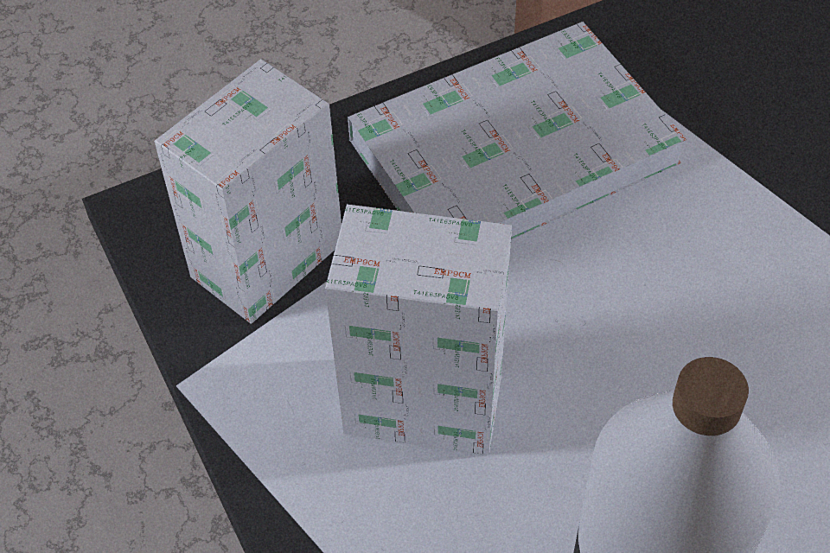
Input: Work out which of the box at pixel [253, 187] and the surface at [449, 80] is closer to the camera.
Output: The box at pixel [253, 187]
Input: Quick one: depth of the book at pixel [519, 136]? (Unit: inches)
Output: ~40.1 inches
Input: camera to the surface at [157, 175] distance pls
(Unit: inches)
Output: ~41.0 inches
